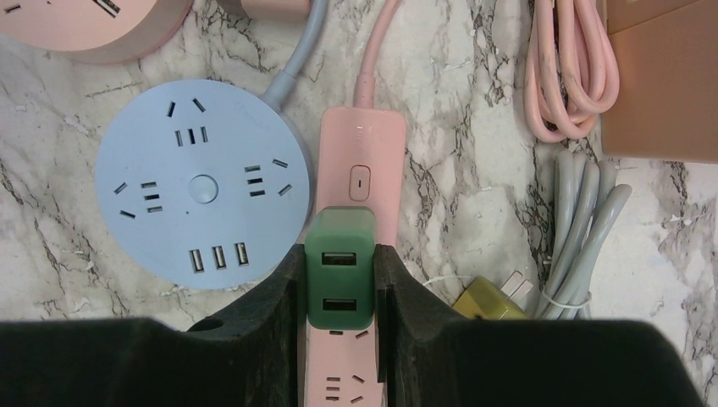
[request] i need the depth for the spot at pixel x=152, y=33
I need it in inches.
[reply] 7.2 in
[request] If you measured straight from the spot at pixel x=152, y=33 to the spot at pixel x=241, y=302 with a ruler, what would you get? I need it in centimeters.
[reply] 16.4 cm
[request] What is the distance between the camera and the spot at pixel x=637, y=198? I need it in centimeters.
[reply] 23.0 cm
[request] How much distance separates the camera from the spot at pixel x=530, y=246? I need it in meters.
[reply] 0.231 m
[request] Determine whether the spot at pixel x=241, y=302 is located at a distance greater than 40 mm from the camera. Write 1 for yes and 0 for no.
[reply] 1
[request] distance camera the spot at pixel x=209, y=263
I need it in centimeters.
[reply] 19.3 cm
